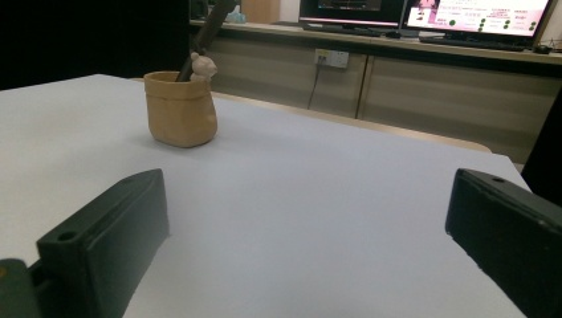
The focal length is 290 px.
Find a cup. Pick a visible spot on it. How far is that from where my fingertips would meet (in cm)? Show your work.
Where the fingertips would meet: at (303, 175), depth ≈ 11.2 cm
Cup: at (182, 115), depth ≈ 33.1 cm
Ahead = object depth - fingertip depth = 33.1 - 11.2 = 21.9 cm
Right of the fingertips ≈ -12.2 cm
Down from the fingertips ≈ -5.6 cm
Distance = sqrt(ahead^2 + right^2 + down^2) = sqrt(21.9^2 + (-12.2)^2 + (-5.6)^2) = 25.7 cm
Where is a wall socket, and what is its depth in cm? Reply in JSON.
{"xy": [329, 57], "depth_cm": 143.8}
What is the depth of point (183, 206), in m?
0.25
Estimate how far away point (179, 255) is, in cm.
20.1
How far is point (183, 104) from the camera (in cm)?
32.7
